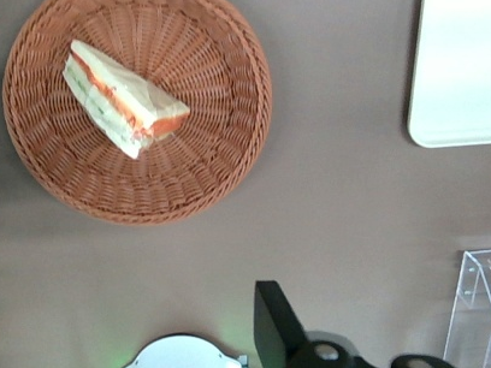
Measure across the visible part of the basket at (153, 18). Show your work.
Physical size ~ 28.8 cm
Edge pixels: (4, 96), (271, 96)
Apparent size = 271 - 4 = 267 px
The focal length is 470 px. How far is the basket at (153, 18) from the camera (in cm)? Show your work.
Distance from the camera = focal length * physical size / apparent size = 470 * 28.8 / 267 = 50.7 cm
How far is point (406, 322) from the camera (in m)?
0.696
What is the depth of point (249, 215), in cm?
62.5
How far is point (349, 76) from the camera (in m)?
0.561
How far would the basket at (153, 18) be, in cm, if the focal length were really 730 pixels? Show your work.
Distance from the camera = focal length * physical size / apparent size = 730 * 28.8 / 267 = 78.7 cm
